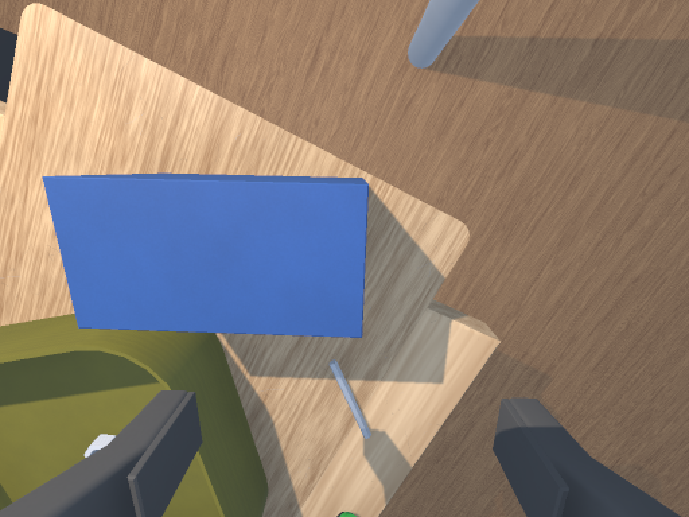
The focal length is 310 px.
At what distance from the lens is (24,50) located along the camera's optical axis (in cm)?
16.3

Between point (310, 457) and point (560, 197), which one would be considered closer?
point (310, 457)

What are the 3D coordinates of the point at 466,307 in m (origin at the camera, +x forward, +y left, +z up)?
(1.207, -0.471, -0.190)

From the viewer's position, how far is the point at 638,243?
1.119m

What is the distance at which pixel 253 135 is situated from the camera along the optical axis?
17.1 cm

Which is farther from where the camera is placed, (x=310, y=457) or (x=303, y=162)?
(x=310, y=457)

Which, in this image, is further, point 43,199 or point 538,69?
point 538,69

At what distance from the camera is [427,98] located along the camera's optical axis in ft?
3.309

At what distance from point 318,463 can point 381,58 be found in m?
1.089

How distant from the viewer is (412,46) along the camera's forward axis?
0.904 metres

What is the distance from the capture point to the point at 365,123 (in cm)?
103.4

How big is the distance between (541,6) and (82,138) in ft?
4.125

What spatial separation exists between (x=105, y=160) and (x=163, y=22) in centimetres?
112.7

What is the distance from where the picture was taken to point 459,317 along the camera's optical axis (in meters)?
0.214

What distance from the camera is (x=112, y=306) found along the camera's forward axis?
121mm

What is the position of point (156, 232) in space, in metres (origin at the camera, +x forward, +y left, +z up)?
(0.112, 0.067, 0.009)

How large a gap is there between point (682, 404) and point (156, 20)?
2428 mm
